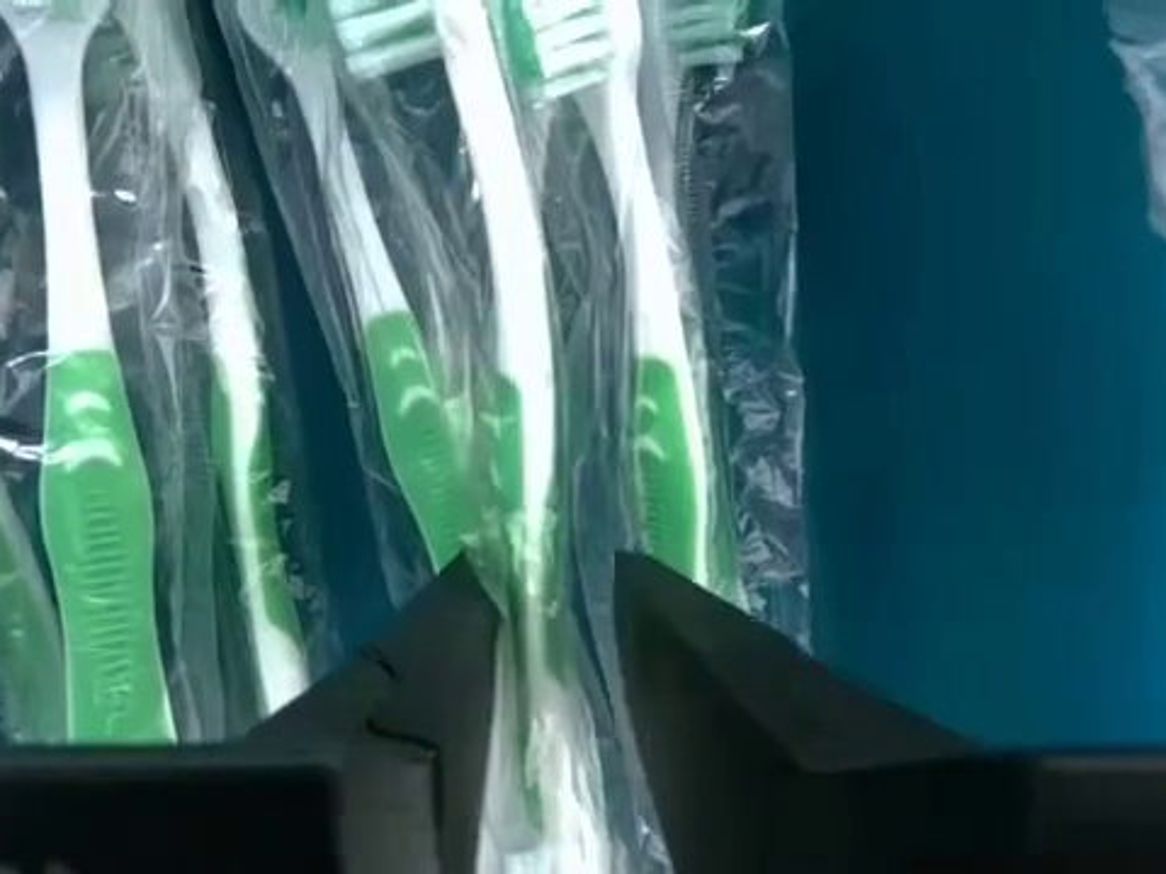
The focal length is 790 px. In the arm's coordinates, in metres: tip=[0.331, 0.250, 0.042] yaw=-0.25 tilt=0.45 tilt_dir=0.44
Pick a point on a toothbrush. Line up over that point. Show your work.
Toothbrush: at (98, 513)
Going straight down, the gripper lands at: (555, 580)
Gap right in the picture ≈ -0.058 m
Gap up in the picture ≈ 0.012 m
Picture right, in the arm's axes = (cos(yaw), sin(yaw)) = (cos(-0.25), sin(-0.25)) = (0.969, -0.247)
Picture up, in the arm's axes = (-sin(yaw), cos(yaw)) = (0.247, 0.969)
Move = gap right × picture right + gap up × picture up = -0.058 × (0.969, -0.247) + 0.012 × (0.247, 0.969) = (-0.053, 0.026) m
Target = tip + move = (0.331, 0.250) + (-0.053, 0.026) = (0.278, 0.276) m
Distance to move = √((-0.053)² + 0.026²) = 0.059 m
Lined up before moving (within 0.02 m)? 0.059 ≥ 0.02, so no
